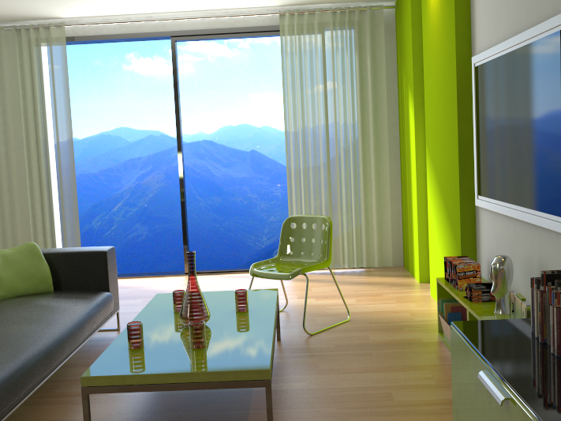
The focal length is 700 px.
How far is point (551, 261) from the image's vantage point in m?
3.27

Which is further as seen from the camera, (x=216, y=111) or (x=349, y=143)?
(x=216, y=111)

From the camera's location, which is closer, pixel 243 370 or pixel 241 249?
pixel 243 370

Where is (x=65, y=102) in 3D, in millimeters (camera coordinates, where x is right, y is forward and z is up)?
(-2147, 6944, 1077)

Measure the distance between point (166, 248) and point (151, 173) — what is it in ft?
4.78

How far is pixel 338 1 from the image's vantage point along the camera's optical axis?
6.74 meters

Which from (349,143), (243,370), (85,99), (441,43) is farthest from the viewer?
(85,99)

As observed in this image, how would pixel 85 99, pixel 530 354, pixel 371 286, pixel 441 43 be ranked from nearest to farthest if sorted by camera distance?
pixel 530 354, pixel 441 43, pixel 371 286, pixel 85 99

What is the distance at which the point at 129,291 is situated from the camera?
6510mm

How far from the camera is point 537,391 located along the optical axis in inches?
75.4

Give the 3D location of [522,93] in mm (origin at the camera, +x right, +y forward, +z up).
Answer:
(1198, 3473, 578)

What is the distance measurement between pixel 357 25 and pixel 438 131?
6.85 feet

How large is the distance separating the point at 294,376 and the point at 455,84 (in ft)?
7.04

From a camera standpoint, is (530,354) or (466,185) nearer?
(530,354)

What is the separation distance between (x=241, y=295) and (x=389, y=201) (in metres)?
3.28

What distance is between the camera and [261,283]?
6586 mm

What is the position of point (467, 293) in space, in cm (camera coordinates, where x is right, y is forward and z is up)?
(105, 393, -46)

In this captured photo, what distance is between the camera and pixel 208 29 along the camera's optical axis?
6.97m

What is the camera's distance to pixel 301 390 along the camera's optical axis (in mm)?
3674

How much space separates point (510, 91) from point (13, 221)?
525cm

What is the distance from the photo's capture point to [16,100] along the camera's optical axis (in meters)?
6.95

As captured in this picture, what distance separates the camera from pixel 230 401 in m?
3.56

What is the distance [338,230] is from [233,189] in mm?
6539
